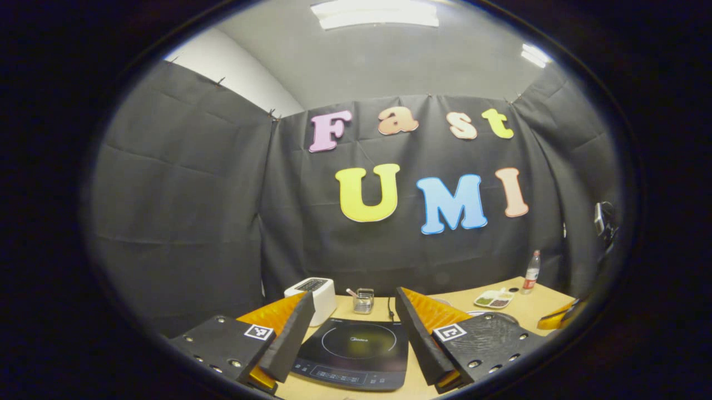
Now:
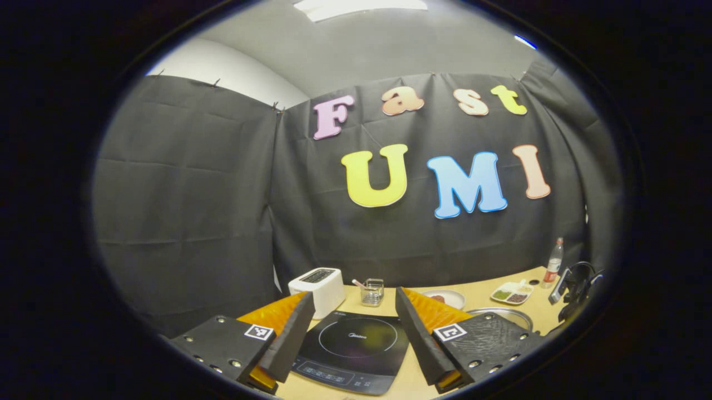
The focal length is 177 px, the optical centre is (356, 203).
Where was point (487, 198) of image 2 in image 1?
[469, 217]
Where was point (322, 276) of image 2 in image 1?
[315, 285]
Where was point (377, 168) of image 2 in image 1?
[370, 185]
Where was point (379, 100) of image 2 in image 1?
[375, 118]
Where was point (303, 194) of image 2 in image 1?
[294, 204]
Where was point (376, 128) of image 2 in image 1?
[371, 145]
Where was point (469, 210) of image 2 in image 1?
[453, 227]
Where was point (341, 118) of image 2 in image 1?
[338, 133]
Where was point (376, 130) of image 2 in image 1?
[370, 148]
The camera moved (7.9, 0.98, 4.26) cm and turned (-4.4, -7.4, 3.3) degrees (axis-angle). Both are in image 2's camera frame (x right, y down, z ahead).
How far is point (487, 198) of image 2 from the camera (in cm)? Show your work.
Match in image 1: (469, 217)
Lens distortion: too large to triangulate
Depth ≈ 68.9 cm
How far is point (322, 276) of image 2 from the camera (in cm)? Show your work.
Match in image 1: (315, 285)
Lens distortion: too large to triangulate
Depth ≈ 63.2 cm
